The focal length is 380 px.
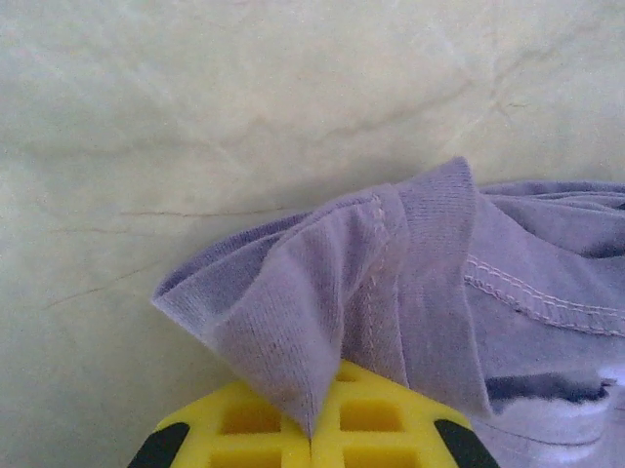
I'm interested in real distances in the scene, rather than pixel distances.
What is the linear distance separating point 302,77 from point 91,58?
0.038 m

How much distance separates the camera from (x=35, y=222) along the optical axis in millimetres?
62

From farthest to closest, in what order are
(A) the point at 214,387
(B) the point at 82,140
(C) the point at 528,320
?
(C) the point at 528,320
(A) the point at 214,387
(B) the point at 82,140

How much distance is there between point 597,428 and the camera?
12.6 centimetres

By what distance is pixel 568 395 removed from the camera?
11.9 cm

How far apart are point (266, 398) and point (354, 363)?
0.085 feet

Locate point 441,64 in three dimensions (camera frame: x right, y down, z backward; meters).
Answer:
(0.033, -0.042, -0.093)

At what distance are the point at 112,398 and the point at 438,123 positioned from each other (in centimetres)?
9.5

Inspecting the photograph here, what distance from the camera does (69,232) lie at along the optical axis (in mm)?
64

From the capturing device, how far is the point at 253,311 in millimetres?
64

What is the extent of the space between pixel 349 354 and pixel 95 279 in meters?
0.055

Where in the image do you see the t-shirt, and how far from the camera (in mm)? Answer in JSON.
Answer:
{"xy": [391, 283], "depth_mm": 86}

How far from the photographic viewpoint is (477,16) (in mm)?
95

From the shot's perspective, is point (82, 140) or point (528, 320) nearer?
point (82, 140)

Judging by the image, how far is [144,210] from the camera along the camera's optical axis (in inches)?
2.71

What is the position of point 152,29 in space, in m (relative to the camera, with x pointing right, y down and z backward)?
(-0.026, -0.035, -0.064)

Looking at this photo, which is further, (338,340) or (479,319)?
(479,319)

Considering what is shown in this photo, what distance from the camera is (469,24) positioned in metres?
0.094
